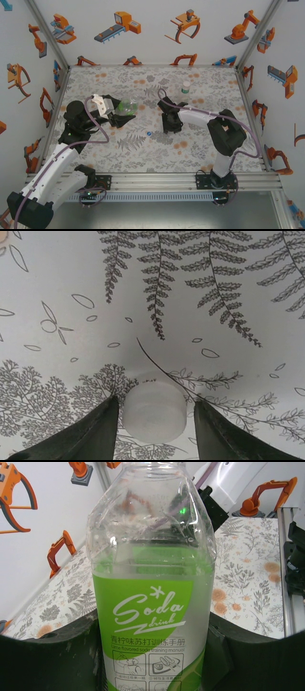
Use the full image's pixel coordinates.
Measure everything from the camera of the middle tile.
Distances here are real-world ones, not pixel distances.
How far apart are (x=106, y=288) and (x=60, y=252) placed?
0.02 metres

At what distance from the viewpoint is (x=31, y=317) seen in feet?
0.41

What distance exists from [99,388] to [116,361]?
19 millimetres

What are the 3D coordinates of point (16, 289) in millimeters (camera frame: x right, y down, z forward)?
(-56, -23, 120)

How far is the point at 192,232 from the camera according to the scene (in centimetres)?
10.5

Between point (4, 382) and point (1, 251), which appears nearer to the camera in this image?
point (1, 251)

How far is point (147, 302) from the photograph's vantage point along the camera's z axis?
0.393 ft

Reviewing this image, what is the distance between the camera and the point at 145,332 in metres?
0.13

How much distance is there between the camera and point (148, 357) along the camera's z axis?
0.13 meters

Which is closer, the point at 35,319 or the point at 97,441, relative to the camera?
the point at 97,441

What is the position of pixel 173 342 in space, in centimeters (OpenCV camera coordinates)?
(0.9, -0.1, 12.8)

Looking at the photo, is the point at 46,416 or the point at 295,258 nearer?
the point at 295,258

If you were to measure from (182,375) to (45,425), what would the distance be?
0.278 feet

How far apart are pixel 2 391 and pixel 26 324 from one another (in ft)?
0.15

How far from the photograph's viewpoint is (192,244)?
4.23 inches

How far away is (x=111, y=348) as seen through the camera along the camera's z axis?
13.2 cm

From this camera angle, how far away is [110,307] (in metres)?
0.12
